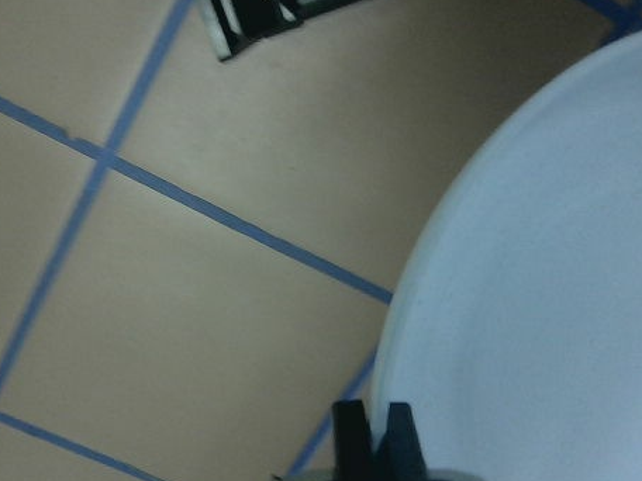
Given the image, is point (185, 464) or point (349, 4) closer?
point (349, 4)

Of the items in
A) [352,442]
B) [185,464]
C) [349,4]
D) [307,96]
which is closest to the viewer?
[352,442]

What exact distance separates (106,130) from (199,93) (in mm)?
67

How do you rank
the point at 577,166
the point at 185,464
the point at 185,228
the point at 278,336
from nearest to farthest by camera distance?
the point at 577,166
the point at 185,228
the point at 278,336
the point at 185,464

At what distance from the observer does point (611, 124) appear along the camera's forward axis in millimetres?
203

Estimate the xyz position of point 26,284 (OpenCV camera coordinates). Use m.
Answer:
(-0.212, 0.032, 0.471)

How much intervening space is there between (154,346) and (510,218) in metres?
0.35

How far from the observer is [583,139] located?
203 millimetres

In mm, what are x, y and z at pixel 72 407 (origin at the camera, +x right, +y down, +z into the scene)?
(-193, 130, 515)

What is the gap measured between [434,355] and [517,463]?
49 mm

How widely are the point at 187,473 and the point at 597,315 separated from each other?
413 millimetres

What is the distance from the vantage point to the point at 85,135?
0.43m

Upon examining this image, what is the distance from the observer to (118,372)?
0.50 meters

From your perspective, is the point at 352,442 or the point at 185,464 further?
the point at 185,464

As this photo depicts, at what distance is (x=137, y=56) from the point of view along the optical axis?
0.40 m

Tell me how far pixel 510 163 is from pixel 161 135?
11.13 inches

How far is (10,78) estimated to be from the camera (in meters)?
0.41

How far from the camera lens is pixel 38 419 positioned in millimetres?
520

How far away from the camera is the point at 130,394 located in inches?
20.05

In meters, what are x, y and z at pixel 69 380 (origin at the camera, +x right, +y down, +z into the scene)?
(-0.192, 0.107, 0.505)

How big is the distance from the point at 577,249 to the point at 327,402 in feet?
1.09

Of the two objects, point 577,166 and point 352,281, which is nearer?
point 577,166

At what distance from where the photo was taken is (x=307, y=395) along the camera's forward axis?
50.9cm
